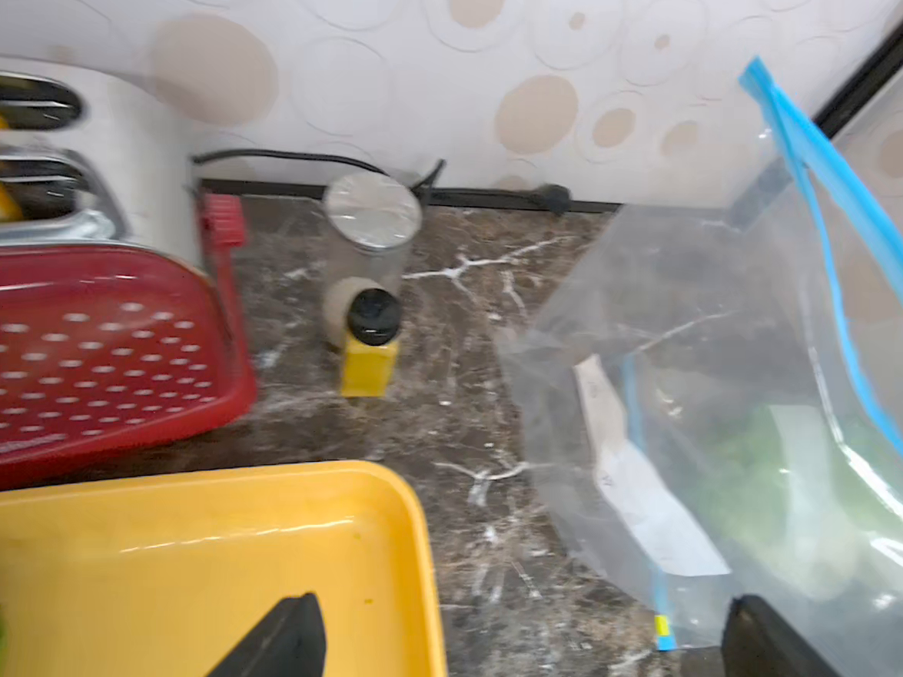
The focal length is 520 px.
Operator: To get to the metal lid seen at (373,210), what vertical direction in the photo does the small yellow bottle need to move in?
Robot: Up.
Operator: Which way should the gripper move sideways to get away from the small yellow bottle, left or right?
Robot: Right.
Operator: In this photo, is the metal lid on the left or the right side of the gripper?
Robot: Left.
Operator: Would the fingertips move past the small yellow bottle with the gripper advancing 6 in? Reply YES or NO.
Robot: NO.
